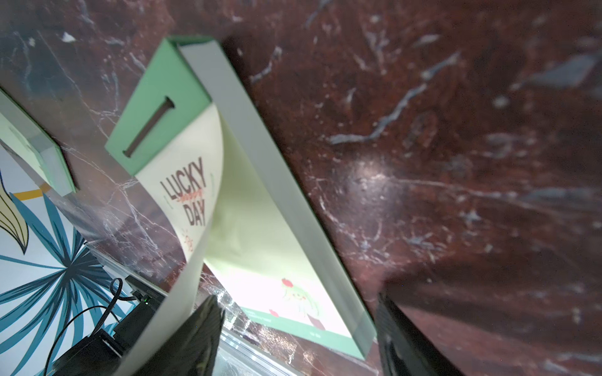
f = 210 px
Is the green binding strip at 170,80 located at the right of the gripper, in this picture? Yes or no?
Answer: no
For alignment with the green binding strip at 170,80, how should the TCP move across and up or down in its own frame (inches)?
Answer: 1.5 in left and 3.4 in up
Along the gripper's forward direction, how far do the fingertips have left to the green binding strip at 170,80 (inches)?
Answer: roughly 0.3 in
